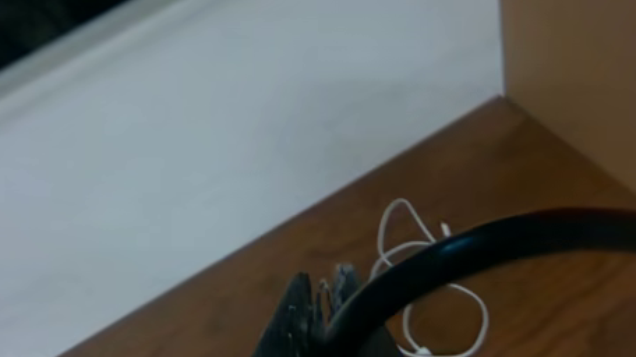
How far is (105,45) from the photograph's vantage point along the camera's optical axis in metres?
0.43

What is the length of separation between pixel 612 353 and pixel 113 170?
573 mm

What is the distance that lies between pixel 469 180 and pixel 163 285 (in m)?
0.47

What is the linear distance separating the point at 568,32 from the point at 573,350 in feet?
1.15

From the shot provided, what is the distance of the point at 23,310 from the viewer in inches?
23.25

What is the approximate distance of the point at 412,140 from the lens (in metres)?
0.71

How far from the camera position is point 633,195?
57.0 centimetres

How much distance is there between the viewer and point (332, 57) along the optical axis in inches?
21.48

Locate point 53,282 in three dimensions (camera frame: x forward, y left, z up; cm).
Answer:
(58.2, 33.9, -13.3)

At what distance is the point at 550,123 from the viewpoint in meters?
0.65

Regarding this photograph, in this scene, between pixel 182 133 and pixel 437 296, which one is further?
pixel 437 296

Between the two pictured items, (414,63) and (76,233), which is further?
(414,63)

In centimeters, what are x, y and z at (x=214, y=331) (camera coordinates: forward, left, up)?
(62.5, 14.1, -20.6)

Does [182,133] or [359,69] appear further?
[359,69]

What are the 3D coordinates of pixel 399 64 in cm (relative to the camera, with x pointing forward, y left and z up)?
(59.8, -10.9, 15.2)

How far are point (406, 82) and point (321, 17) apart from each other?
0.18m

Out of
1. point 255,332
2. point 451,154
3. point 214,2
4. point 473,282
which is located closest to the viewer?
point 214,2

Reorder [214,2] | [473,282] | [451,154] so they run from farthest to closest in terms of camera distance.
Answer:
[451,154] → [473,282] → [214,2]

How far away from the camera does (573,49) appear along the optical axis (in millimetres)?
520

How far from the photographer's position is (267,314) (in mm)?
619

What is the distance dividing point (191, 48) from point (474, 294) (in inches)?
17.05

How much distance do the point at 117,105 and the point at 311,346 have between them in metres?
0.46

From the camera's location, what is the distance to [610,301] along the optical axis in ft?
1.67
